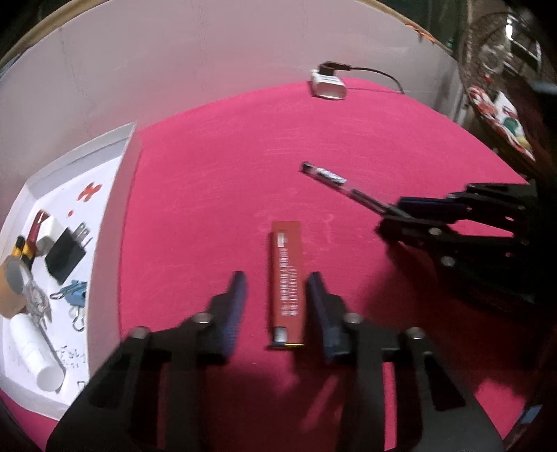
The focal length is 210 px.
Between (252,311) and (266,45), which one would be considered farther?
(266,45)

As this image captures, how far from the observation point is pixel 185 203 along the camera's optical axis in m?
0.17

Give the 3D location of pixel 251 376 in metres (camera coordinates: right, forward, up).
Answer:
(-0.013, 0.094, -0.079)

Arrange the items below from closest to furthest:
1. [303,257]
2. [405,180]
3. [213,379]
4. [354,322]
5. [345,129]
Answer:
[354,322] < [213,379] < [303,257] < [405,180] < [345,129]

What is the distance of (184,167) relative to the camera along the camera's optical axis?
19.9 centimetres

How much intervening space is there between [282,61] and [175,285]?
425 millimetres

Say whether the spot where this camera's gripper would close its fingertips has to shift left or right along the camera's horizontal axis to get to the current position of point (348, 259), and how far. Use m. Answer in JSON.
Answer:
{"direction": "right", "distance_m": 0.048}

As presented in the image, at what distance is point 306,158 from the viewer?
203 mm

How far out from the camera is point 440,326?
0.10 m

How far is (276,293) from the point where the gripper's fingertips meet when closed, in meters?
0.02

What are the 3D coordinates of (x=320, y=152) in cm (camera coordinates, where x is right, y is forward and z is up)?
(4.7, 20.9, 7.7)

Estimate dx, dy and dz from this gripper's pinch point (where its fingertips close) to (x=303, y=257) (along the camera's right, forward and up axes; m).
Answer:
(0.018, 0.007, 0.015)

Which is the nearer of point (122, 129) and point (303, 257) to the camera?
point (303, 257)

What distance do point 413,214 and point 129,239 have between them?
0.757 ft

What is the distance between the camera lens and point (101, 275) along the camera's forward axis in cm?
9.7

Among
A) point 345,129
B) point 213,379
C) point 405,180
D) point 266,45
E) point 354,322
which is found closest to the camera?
point 354,322

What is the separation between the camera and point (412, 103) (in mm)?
343

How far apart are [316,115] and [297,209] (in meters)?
0.18

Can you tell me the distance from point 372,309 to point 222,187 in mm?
149

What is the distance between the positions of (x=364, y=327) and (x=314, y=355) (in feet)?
0.15

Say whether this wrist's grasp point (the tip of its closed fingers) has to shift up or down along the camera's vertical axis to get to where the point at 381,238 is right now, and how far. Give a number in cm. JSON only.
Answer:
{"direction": "up", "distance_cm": 2.7}

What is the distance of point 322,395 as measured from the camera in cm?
8.6

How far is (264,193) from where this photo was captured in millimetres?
174

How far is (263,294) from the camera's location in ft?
0.40

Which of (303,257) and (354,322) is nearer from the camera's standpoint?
(354,322)

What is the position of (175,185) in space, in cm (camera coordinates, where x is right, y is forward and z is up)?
(-9.3, 18.3, 3.9)

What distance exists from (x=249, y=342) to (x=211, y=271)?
2.05 inches
